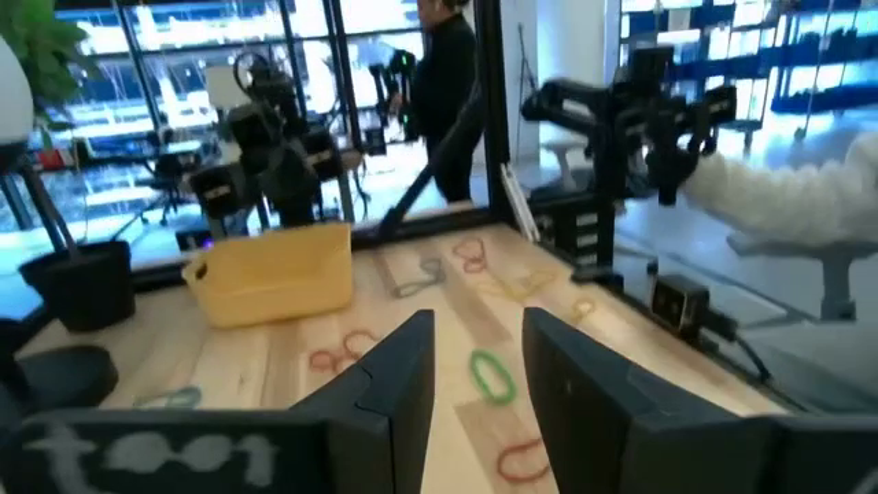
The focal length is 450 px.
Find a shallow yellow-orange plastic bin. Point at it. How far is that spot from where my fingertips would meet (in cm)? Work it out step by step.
Where the fingertips would meet: pixel (483, 329), depth ≈ 11.0 cm
Shallow yellow-orange plastic bin: pixel (294, 287), depth ≈ 54.4 cm
Ahead = object depth - fingertip depth = 54.4 - 11.0 = 43.4 cm
Right of the fingertips ≈ -19.1 cm
Down from the fingertips ≈ 2.5 cm
Distance = √(ahead² + right² + down²) = √(43.4² + (-19.1)² + 2.5²) = 47.5 cm
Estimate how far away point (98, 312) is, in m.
0.586
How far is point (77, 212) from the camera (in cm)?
348.4
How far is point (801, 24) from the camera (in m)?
3.505
